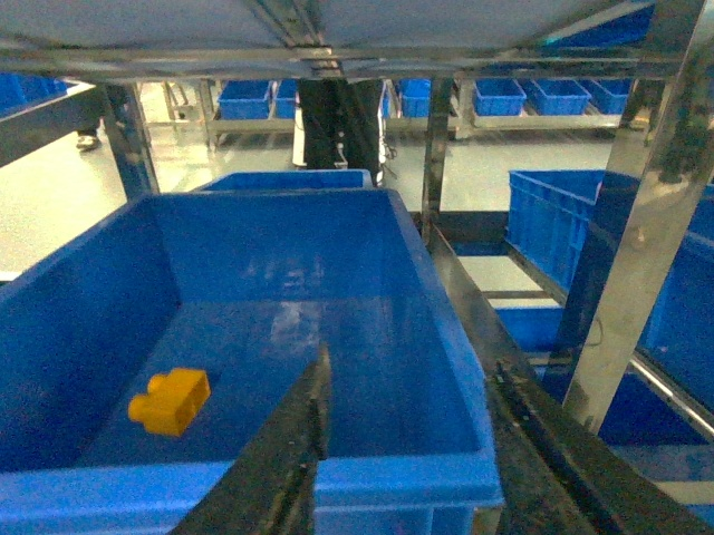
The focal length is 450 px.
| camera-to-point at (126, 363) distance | 0.508 m |
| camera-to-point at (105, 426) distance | 0.451 m |
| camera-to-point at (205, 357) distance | 0.556 m |
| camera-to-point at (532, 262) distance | 0.919 m |
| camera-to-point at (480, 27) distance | 0.354 m |
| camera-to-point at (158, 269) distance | 0.618 m |
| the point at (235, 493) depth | 0.067 m |
